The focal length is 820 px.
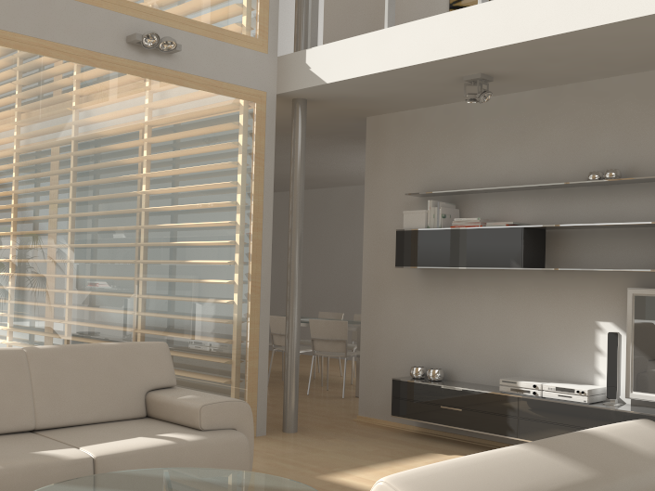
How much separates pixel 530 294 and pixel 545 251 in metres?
0.34

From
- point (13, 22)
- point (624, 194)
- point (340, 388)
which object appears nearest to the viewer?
point (13, 22)

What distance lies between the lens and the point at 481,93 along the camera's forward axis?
5.74 meters

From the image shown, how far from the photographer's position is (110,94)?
5.57 metres

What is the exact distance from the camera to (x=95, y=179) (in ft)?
18.0

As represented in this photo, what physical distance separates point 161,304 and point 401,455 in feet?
6.60

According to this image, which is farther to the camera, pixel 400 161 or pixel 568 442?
pixel 400 161

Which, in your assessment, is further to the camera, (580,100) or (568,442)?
(580,100)

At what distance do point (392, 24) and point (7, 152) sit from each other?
2724mm

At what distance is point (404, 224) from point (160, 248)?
197 centimetres

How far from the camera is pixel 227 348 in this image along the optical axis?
6.22m

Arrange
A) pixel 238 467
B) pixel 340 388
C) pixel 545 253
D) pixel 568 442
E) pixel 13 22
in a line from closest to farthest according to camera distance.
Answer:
pixel 568 442, pixel 238 467, pixel 13 22, pixel 545 253, pixel 340 388

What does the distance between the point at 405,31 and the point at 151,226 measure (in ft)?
7.24

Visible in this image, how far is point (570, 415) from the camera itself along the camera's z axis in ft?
17.9

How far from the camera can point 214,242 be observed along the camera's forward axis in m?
6.15

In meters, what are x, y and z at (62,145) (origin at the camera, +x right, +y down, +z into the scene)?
(-1.70, -0.64, 5.33)

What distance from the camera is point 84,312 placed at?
542cm

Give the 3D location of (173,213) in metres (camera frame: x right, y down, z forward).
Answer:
(-1.10, -0.23, 5.90)

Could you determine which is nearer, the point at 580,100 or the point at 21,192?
the point at 21,192

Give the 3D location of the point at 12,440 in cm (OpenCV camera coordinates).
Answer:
(-151, 94, 397)

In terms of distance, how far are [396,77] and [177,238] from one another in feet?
6.38

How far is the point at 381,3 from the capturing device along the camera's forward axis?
731 centimetres

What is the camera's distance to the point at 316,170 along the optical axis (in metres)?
11.1
